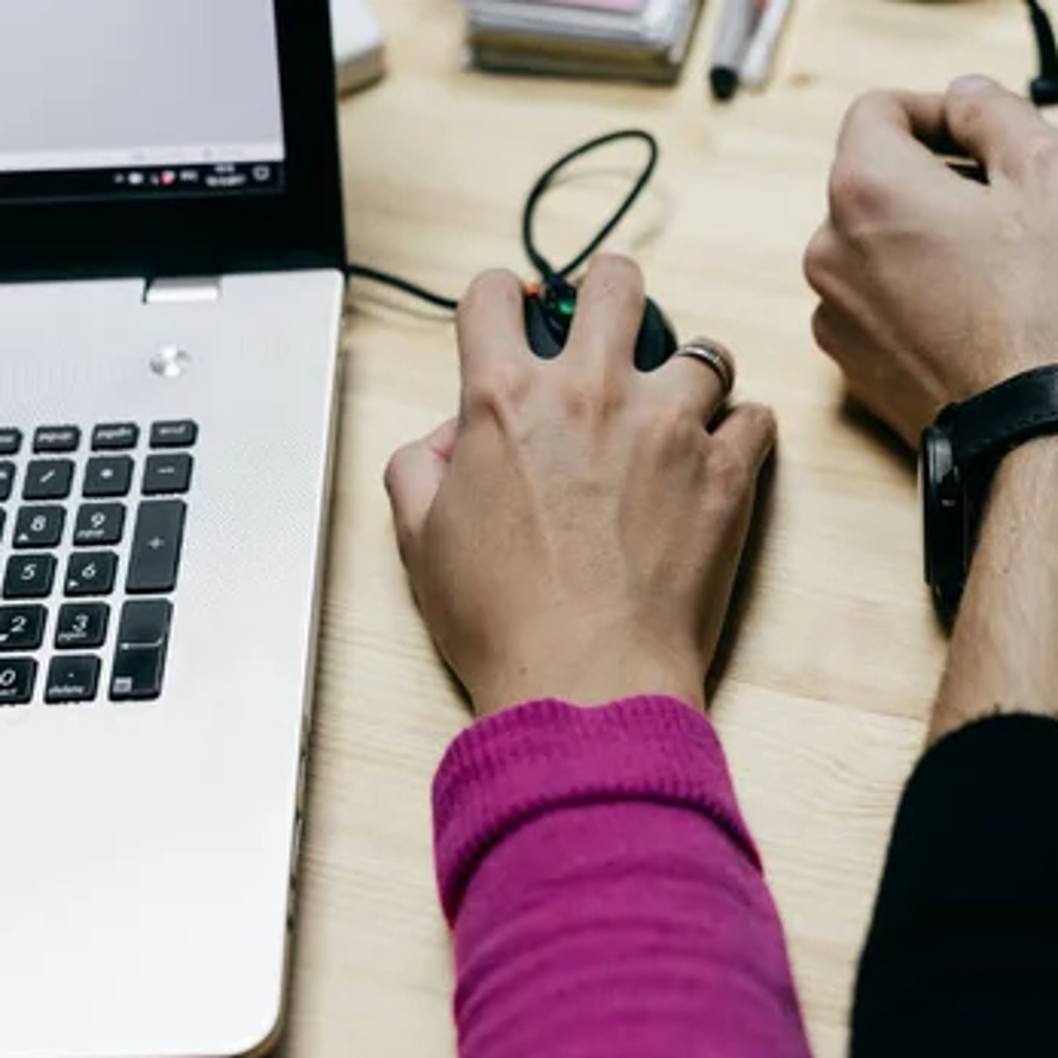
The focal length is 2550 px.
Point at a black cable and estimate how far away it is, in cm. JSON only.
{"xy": [532, 221], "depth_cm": 86.9}
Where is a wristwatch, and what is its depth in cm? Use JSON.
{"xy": [1035, 419], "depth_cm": 73.4}
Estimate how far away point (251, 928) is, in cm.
65.9
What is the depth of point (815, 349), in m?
0.827
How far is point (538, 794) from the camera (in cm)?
66.9
